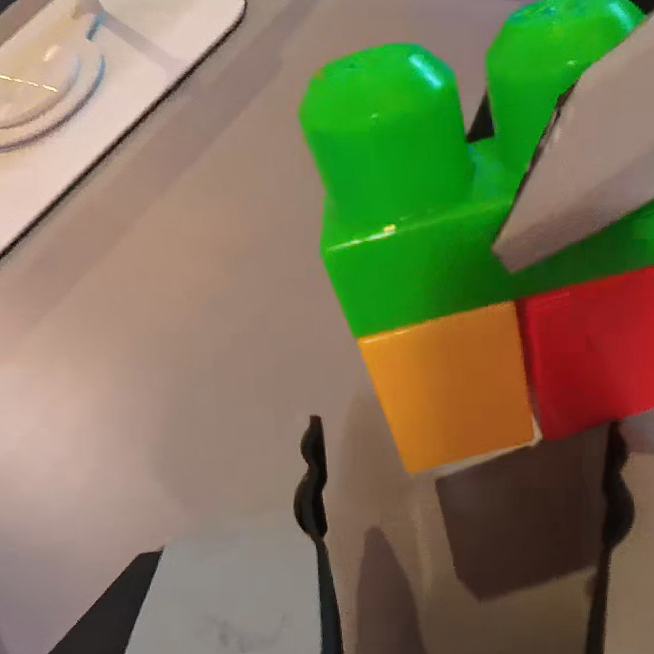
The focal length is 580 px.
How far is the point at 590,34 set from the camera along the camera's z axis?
0.092 meters

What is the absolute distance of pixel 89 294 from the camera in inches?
11.85

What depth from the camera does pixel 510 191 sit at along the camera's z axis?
3.96 inches

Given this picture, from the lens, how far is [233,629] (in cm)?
7.5

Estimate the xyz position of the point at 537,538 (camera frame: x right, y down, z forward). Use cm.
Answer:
(5.9, 5.8, 14.6)

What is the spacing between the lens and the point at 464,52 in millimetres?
290

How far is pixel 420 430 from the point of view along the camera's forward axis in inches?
4.86

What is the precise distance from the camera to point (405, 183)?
101 mm

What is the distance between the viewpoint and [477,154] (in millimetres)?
115

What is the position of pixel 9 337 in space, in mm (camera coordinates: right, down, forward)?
(-133, 12, 308)

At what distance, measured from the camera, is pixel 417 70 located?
0.097 m
